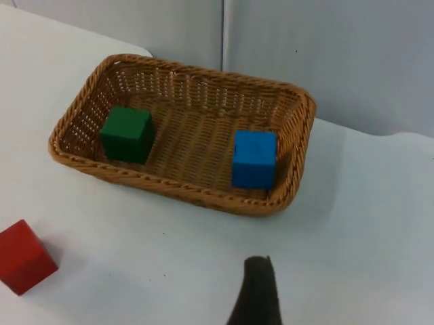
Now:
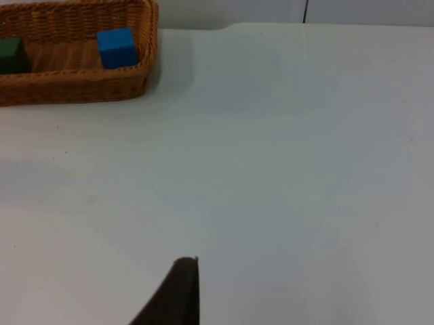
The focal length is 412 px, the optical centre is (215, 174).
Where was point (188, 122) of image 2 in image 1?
[312, 277]
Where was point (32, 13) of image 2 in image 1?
[170, 73]
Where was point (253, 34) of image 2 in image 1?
[422, 157]
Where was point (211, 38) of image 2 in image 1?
[368, 147]
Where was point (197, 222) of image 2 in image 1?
out of view
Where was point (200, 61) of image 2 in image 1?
[346, 181]
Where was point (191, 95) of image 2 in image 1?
[325, 233]
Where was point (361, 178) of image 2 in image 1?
out of view
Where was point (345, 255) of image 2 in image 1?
out of view
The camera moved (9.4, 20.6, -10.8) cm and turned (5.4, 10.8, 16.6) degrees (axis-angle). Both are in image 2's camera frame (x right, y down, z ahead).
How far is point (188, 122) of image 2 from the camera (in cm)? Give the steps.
Same point in image 1: (312, 277)
Lens distortion: small
With the camera's turn undone = (312, 277) rotated by (-5.4, -10.8, -16.6) degrees = (266, 294)
Shift in y = 294 - 122 = 172 px
Pixels from centre = 294 - 174 = 120 px
Depth = (focal length * move down - pixels from centre * move ahead) / shift = (412 * 20.6 - 120 * (-10.8)) / 172 = (8487.2 - (-1296)) / 172 = 9783.2 / 172 = 56.9 cm
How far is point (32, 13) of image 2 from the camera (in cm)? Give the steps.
Same point in image 1: (170, 73)
Lens distortion: small
With the camera's turn undone = (170, 73) rotated by (-5.4, -10.8, -16.6) degrees = (69, 138)
Shift in y = 138 - 13 = 125 px
Pixels from centre = 138 - 174 = -36 px
Depth = (focal length * move down - pixels from centre * move ahead) / shift = (412 * 20.6 - (-36) * (-10.8)) / 125 = (8487.2 - 388.8) / 125 = 8098.4 / 125 = 64.8 cm
